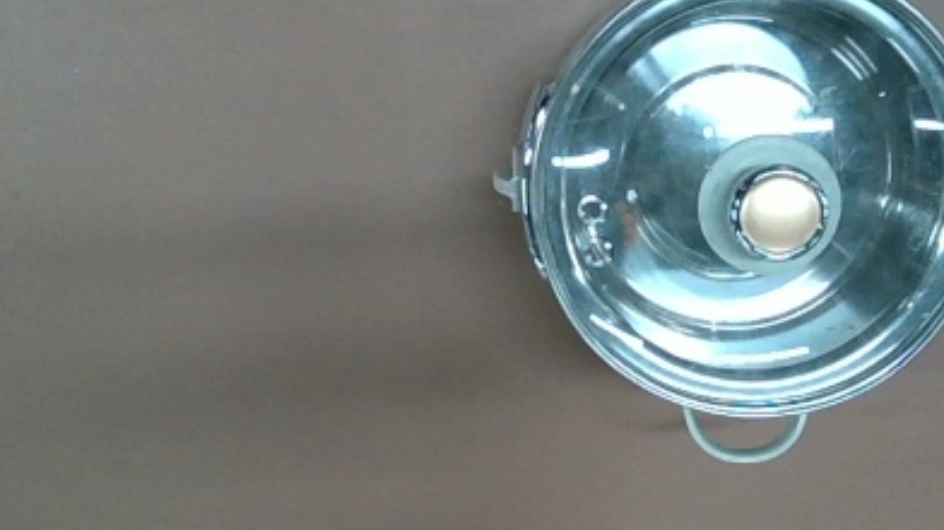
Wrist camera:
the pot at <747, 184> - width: 10 inches
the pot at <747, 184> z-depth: 17 inches
